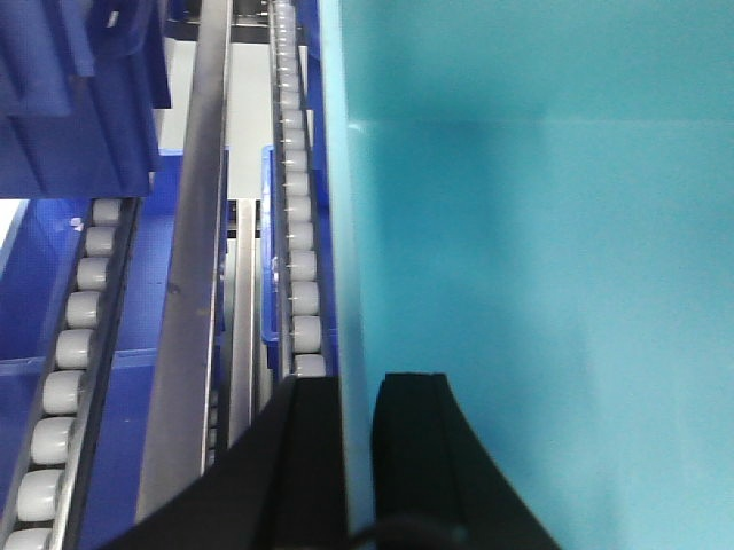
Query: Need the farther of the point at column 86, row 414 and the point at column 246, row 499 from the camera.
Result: the point at column 86, row 414
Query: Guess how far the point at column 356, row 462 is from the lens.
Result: 86mm
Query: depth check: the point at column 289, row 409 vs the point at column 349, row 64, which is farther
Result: the point at column 349, row 64
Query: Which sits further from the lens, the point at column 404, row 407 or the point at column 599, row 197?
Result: the point at column 599, row 197
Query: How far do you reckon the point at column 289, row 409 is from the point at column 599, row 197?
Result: 163mm
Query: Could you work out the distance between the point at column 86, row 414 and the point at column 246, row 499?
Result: 383mm
